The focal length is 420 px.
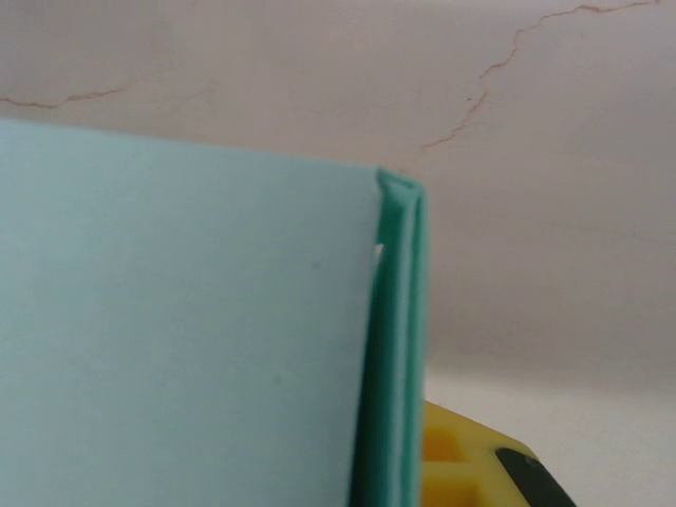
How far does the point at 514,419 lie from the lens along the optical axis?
5.43 inches

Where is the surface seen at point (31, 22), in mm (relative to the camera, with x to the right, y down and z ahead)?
(-138, -105, 187)

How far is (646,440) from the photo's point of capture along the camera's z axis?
0.132 meters

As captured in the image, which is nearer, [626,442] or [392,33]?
[626,442]

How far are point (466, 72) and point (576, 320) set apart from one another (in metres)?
0.098

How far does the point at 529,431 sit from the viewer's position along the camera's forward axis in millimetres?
137

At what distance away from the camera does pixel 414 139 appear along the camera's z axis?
0.156m

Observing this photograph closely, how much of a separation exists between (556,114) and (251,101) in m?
0.116

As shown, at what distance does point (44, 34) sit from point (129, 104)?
57 millimetres

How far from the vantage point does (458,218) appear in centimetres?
14.9

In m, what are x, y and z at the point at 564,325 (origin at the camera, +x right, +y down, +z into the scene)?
(0.078, 0.025, 0.140)

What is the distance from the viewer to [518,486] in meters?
0.054

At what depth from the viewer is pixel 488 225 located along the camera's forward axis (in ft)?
0.485

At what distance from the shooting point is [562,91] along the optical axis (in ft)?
0.494

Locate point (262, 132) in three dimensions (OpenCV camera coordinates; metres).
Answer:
(-0.029, -0.048, 0.164)

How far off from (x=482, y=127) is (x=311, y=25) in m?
0.080

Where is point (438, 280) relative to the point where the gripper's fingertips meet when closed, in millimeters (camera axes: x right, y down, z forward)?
(35, -24, 53)

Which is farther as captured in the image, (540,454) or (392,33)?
(392,33)

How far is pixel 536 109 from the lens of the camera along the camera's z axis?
151mm

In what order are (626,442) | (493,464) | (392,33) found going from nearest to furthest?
1. (493,464)
2. (626,442)
3. (392,33)

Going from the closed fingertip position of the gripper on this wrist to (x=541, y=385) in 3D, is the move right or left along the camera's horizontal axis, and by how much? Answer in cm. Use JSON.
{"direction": "right", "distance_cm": 6.8}

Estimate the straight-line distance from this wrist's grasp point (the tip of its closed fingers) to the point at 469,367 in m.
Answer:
0.066

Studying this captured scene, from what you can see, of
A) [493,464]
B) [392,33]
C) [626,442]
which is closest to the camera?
[493,464]

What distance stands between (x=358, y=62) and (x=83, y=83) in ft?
0.393

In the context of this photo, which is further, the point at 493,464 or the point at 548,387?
the point at 548,387

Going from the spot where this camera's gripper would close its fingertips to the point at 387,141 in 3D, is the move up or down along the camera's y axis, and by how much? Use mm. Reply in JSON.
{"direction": "up", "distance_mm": 76}

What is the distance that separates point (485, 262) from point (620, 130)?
0.067 metres
